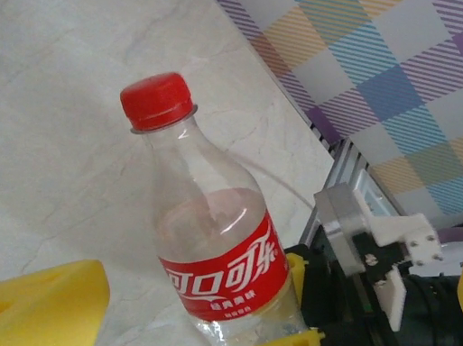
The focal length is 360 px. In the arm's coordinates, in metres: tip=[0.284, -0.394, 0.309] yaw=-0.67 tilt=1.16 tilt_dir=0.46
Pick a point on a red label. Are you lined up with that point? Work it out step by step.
Red label: pixel (224, 287)
Going straight down, the gripper lands at: (21, 324)
Error right in the picture ~ 0.041 m
Error up in the picture ~ 0.009 m
Picture right, in the arm's axes = (cos(yaw), sin(yaw)) = (cos(-0.67), sin(-0.67)) = (0.784, -0.621)
Picture up, in the arm's axes = (-sin(yaw), cos(yaw)) = (0.621, 0.784)
Move = error right * picture right + error up * picture up = 0.041 * (0.784, -0.621) + 0.009 * (0.621, 0.784) = (0.038, -0.018) m
Target = tip + move = (0.284, -0.394) + (0.038, -0.018) = (0.322, -0.412) m
Distance to move = sqrt(0.038**2 + (-0.018)**2) = 0.042 m
Lined up (within 0.02 m)? 0.042 >= 0.02, so no
